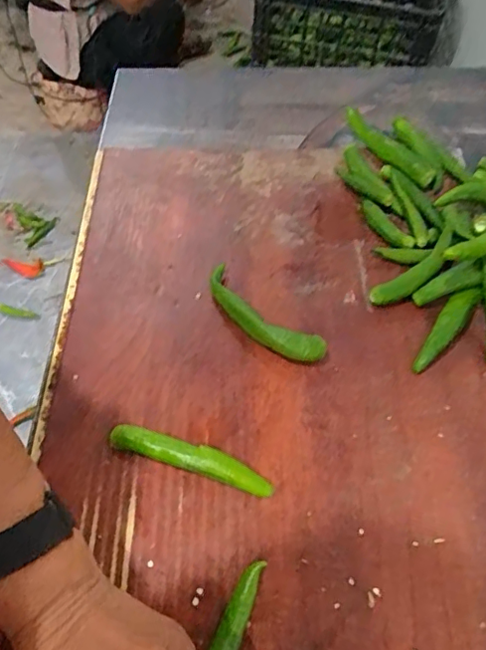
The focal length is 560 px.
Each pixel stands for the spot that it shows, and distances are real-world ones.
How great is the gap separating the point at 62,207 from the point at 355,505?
1.515 m

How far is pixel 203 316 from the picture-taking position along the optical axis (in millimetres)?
504

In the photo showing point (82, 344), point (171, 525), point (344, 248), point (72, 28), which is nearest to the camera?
point (171, 525)

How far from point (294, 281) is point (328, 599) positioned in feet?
0.935

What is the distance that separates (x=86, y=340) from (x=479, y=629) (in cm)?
36.6

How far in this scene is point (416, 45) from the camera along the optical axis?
4.071 feet

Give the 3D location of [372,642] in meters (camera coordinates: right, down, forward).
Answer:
(0.081, 0.199, 0.336)

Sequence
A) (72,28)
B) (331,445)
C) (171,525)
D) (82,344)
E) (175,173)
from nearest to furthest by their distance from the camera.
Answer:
(171,525)
(331,445)
(82,344)
(175,173)
(72,28)

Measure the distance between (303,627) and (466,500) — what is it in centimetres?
15.2

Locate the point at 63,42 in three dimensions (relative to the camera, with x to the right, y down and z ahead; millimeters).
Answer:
(-472, -733, 1519)

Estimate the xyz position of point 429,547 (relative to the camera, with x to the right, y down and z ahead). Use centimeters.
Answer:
(12.9, 15.4, 37.6)

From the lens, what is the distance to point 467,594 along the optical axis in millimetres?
356

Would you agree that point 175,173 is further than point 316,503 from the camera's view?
Yes

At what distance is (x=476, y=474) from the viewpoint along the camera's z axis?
0.414m

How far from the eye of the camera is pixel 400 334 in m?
0.490

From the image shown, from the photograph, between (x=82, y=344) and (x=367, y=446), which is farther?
(x=82, y=344)

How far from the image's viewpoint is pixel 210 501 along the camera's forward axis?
392 mm

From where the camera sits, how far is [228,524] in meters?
0.384

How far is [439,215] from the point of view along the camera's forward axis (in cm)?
55.1

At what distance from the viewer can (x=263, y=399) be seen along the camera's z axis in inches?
17.61

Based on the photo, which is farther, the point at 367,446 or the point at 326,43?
the point at 326,43

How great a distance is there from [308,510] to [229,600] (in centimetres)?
8.5

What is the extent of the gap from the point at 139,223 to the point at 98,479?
0.893 feet
